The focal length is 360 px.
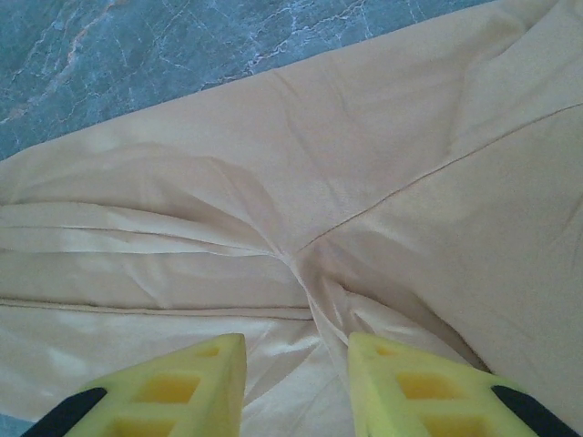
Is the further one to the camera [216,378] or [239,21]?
[239,21]

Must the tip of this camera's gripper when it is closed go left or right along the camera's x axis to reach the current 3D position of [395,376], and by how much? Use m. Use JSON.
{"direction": "right", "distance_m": 0.019}

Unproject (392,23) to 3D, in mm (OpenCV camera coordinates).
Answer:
(50, -100, 184)

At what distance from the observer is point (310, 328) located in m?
0.206

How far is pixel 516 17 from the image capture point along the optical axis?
16.4cm

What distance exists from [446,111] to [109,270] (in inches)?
9.71

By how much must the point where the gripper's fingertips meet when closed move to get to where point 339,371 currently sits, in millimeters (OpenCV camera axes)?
(24, 51, 102)

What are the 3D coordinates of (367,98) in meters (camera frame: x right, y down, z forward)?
(0.039, -0.062, 0.190)

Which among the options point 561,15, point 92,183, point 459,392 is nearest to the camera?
point 459,392

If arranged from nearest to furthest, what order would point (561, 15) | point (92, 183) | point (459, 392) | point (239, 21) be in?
1. point (459, 392)
2. point (561, 15)
3. point (239, 21)
4. point (92, 183)

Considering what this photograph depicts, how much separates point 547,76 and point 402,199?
0.278 feet

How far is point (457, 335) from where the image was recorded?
17.8 centimetres

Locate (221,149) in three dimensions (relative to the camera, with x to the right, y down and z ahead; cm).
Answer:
(-4.6, -4.1, 22.3)

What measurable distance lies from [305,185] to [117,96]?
157 millimetres

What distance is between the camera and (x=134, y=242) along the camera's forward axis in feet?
0.824

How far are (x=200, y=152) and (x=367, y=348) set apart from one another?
18.2 centimetres

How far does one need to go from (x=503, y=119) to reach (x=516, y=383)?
127mm

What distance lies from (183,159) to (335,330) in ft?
0.470

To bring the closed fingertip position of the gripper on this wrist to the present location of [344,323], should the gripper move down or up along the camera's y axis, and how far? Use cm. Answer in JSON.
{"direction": "down", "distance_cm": 2.3}

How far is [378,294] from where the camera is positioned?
192 millimetres

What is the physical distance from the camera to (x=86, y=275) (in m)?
0.270

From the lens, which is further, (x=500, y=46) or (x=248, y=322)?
(x=248, y=322)

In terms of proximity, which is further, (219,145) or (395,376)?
(219,145)

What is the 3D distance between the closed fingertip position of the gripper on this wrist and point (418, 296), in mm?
111

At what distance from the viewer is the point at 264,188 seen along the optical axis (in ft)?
0.700

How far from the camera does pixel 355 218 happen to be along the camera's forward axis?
7.66 inches

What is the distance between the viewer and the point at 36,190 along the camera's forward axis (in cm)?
28.7
